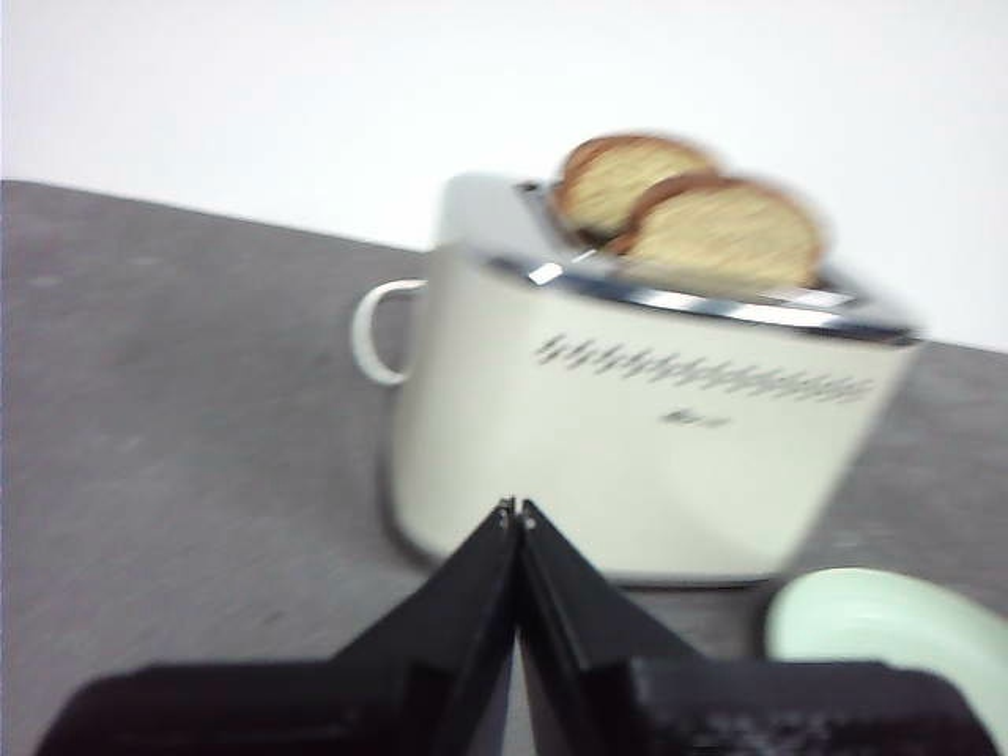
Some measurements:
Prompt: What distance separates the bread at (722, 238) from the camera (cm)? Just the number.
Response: 33.4

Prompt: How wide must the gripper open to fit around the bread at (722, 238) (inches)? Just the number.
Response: 1.8

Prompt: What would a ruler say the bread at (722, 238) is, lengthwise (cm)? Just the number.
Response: 9.3

